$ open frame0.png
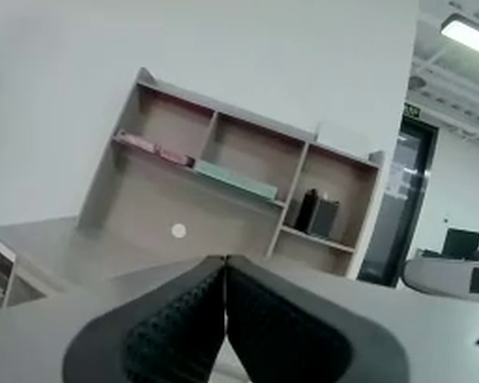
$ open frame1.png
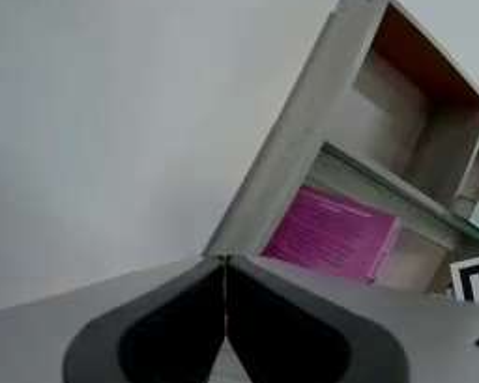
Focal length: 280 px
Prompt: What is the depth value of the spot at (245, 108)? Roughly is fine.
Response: 43cm

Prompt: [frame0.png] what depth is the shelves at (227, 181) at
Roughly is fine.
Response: 84cm

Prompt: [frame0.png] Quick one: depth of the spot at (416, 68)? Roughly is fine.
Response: 245cm

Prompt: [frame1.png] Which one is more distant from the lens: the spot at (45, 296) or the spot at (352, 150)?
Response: the spot at (45, 296)

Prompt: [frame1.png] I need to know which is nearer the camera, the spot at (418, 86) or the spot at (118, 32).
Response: the spot at (118, 32)

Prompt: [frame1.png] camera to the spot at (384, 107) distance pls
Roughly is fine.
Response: 49cm

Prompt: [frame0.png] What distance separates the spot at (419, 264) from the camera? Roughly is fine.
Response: 21cm

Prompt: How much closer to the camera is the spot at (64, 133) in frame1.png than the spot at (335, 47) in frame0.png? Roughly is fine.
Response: 61cm

